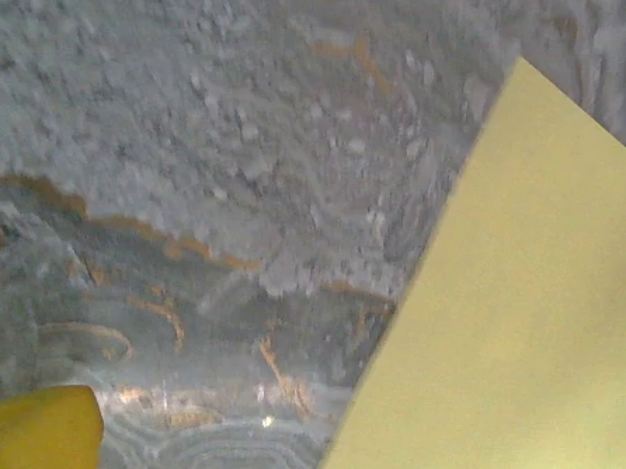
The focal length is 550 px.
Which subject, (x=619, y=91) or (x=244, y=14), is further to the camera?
(x=619, y=91)

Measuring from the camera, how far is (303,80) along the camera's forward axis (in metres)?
0.11

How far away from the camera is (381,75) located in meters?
0.12

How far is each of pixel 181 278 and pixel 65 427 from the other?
0.03 m

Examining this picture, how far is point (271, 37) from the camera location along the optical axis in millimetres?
104

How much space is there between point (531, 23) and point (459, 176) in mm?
42

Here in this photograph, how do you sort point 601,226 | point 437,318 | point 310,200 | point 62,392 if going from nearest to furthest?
point 62,392, point 310,200, point 437,318, point 601,226

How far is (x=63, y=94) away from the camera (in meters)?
0.09

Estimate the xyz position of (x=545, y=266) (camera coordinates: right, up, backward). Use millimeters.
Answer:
(70, -10, -161)

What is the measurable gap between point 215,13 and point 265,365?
0.07 meters

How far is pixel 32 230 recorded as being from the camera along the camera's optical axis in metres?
0.10

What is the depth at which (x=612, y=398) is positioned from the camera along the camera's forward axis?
203 millimetres

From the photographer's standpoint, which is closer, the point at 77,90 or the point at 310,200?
the point at 77,90

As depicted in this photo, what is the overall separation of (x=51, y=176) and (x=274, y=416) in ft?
0.24

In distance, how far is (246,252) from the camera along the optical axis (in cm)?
11.6

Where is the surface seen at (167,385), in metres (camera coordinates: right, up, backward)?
(-0.030, -0.031, -0.118)

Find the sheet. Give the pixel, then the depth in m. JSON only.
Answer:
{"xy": [539, 347], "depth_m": 0.172}

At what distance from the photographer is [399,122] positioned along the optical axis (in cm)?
12.2
